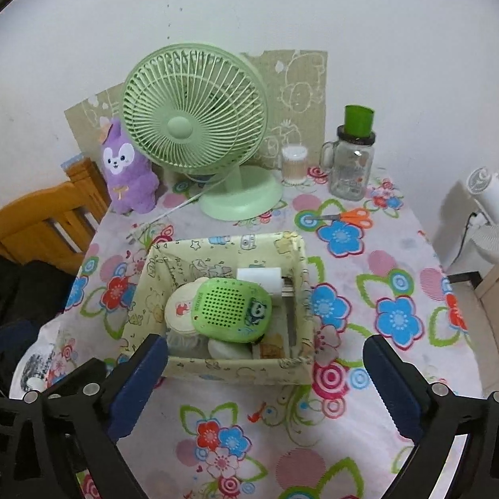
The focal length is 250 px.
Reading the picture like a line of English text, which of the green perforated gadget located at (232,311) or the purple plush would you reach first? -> the purple plush
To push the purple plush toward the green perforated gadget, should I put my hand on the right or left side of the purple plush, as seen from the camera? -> left
